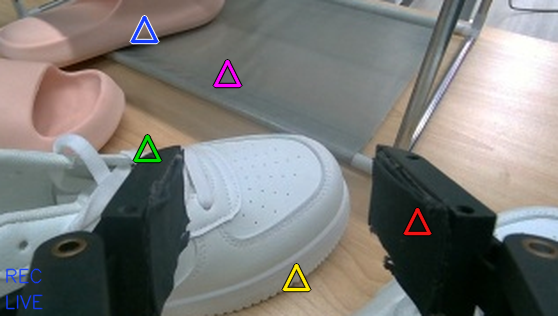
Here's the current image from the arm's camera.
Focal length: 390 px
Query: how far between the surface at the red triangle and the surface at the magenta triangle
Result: The direct distance between the surface at the red triangle and the surface at the magenta triangle works out to 32.7 cm.
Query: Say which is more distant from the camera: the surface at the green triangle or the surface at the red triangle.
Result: As for the surface at the green triangle and the surface at the red triangle, the farther away is the surface at the green triangle.
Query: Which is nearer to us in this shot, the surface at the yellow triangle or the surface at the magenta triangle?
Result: In the comparison between the surface at the yellow triangle and the surface at the magenta triangle, the closer to the camera is the surface at the yellow triangle.
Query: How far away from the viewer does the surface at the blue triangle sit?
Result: The surface at the blue triangle sits 39.8 cm from the camera.
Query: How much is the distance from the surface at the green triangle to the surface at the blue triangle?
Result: A string stretched from the surface at the green triangle to the surface at the blue triangle would measure 16.0 cm.
